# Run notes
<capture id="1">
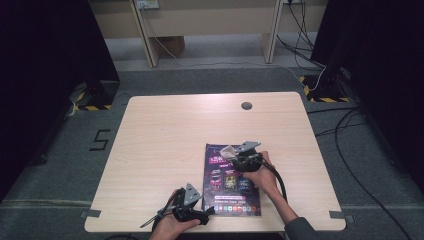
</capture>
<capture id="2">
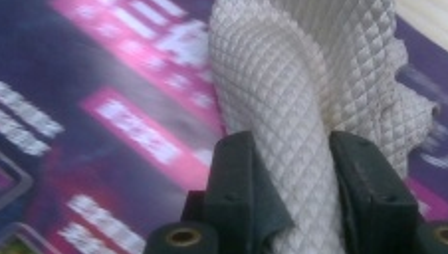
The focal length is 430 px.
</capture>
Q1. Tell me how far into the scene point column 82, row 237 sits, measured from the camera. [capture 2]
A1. Somewhere near 10.8cm.

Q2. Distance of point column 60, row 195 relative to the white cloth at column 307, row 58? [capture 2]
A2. That's roughly 7.2cm.

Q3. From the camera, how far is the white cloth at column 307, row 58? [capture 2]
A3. Its depth is about 10.4cm.

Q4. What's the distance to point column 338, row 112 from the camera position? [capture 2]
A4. 10.0cm.

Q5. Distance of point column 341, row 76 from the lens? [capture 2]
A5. Somewhere near 10.0cm.

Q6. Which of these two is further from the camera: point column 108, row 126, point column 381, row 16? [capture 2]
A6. Looks like point column 108, row 126.

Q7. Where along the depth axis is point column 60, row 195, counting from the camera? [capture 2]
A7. The camera is 11.3cm from point column 60, row 195.

